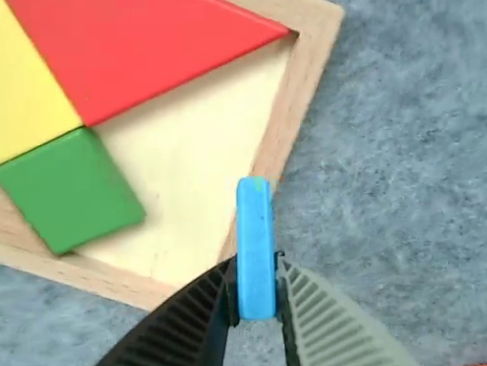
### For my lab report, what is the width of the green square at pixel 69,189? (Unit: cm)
Roughly 3.6 centimetres.

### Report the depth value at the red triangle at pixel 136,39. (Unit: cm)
Roughly 12.4 centimetres.

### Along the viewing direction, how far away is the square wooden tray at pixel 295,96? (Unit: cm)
Roughly 13.0 centimetres.

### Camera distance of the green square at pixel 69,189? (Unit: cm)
Roughly 14.2 centimetres.

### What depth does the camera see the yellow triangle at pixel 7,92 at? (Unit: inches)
Roughly 5.2 inches.

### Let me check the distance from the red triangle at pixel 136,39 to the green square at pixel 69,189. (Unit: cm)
Roughly 5.4 centimetres.

